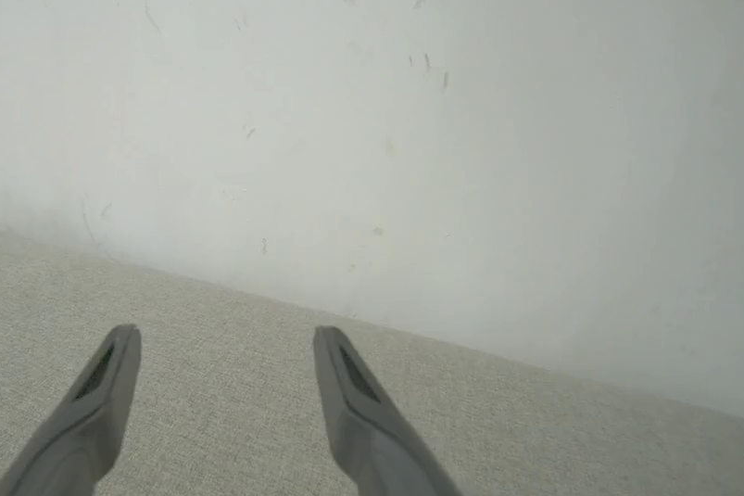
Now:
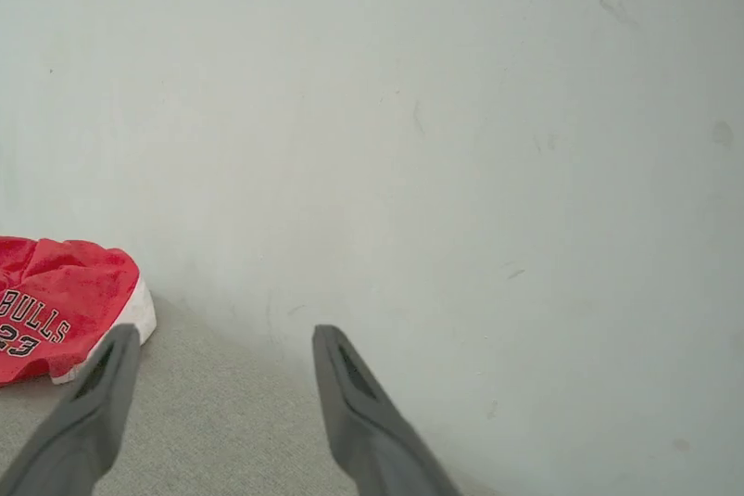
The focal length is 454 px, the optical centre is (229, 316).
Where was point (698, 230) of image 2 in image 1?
[347, 69]
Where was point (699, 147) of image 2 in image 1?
[332, 6]
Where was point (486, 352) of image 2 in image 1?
[248, 202]
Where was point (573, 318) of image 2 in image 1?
[293, 158]
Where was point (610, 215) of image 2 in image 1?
[293, 71]
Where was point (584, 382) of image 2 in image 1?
[312, 205]
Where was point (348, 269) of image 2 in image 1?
[135, 161]
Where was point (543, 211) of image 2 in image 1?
[252, 78]
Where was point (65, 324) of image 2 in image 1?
out of view
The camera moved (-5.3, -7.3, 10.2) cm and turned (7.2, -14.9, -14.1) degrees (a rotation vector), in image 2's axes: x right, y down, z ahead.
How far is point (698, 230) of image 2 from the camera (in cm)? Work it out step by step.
Match in image 1: (347, 69)
Lens distortion: too large to triangulate
Depth by eye ≈ 28.4 cm
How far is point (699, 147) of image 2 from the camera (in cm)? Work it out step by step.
Match in image 1: (332, 6)
Lens distortion: too large to triangulate
Depth by eye ≈ 27.3 cm
